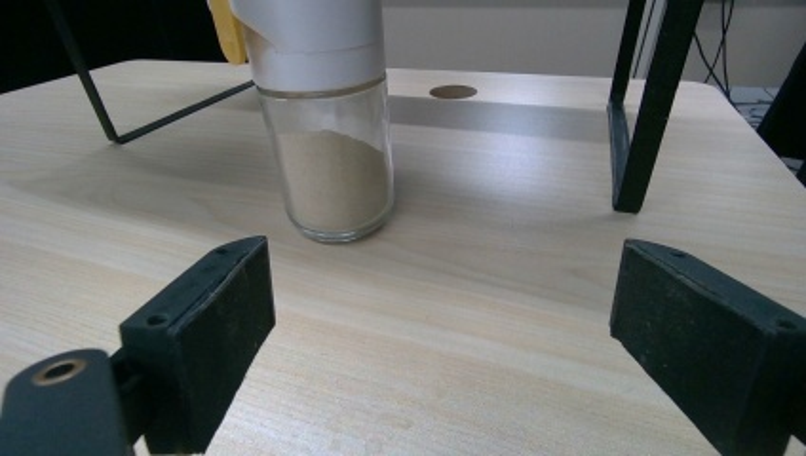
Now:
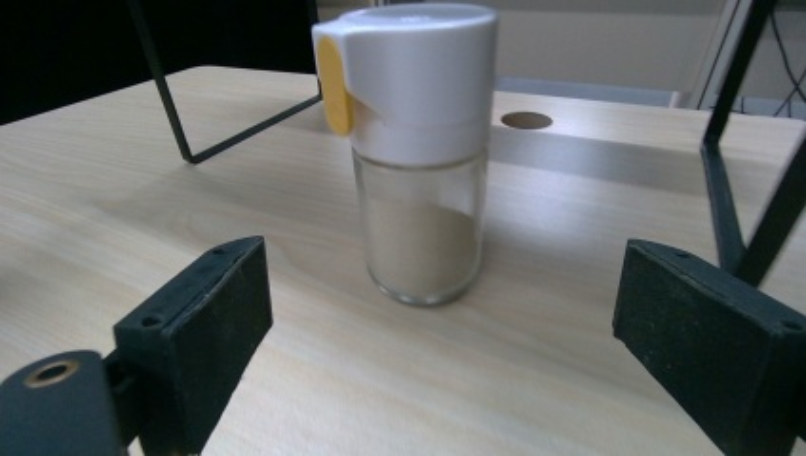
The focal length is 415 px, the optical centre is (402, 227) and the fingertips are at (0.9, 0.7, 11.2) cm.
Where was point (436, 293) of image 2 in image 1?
[350, 228]
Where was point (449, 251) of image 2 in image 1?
[357, 181]
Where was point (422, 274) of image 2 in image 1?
[334, 207]
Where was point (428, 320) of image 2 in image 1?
[345, 254]
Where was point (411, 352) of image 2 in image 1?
[329, 281]
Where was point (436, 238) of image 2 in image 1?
[341, 167]
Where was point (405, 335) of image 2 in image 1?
[324, 268]
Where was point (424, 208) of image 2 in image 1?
[326, 136]
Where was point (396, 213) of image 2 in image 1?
[300, 144]
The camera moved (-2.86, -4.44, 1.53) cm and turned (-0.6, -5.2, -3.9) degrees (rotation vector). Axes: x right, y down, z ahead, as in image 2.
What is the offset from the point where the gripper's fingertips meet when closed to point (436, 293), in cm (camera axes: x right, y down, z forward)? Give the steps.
Same point in image 1: (350, 228)
Lens distortion: small
Without the rotation = (350, 228) rotated by (0.6, 5.2, 3.9) degrees = (388, 221)
Shift in y = 221 - 293 = -72 px
Pixels from centre = 221 - 227 = -6 px
Depth = (focal length * move down - pixels from centre * move ahead) / shift = (415 * (-4.44) - (-6) * 1.53) / (-72) = (-1842.6 - (-9.18)) / (-72) = -1833.42 / (-72) = 25.5 cm
Right of the camera = (x - centre x) * depth / focal length = (436 - 402) * 25.5 / 415 = 2.1 cm
Down from the camera = (y - centre y) * depth / focal length = (293 - 227) * 25.5 / 415 = 4.1 cm
From the fingertips = (right, down, depth) - fingertips = (2.1, 4.1, 25.5) - (0.9, 0.7, 11.2) = (1.2, 3.4, 14.3) cm
Is that point where the fingertips would close? no
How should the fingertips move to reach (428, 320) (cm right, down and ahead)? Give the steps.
Same point in image 1: (345, 254)
Lens distortion: small
Without the rotation = (345, 254) rotated by (0.6, 5.2, 3.9) degrees = (381, 247)
Shift in y = 247 - 320 = -73 px
Pixels from centre = 247 - 227 = 20 px
Depth = (focal length * move down - pixels from centre * move ahead) / shift = (415 * (-4.44) - 20 * 1.53) / (-73) = (-1842.6 - 30.6) / (-73) = -1873.2 / (-73) = 25.7 cm
Right of the camera = (x - centre x) * depth / focal length = (428 - 402) * 25.7 / 415 = 1.6 cm
Down from the camera = (y - centre y) * depth / focal length = (320 - 227) * 25.7 / 415 = 5.8 cm
From the fingertips = (right, down, depth) - fingertips = (1.6, 5.8, 25.7) - (0.9, 0.7, 11.2) = (0.7, 5.1, 14.5) cm
Is that point where the fingertips would close? no
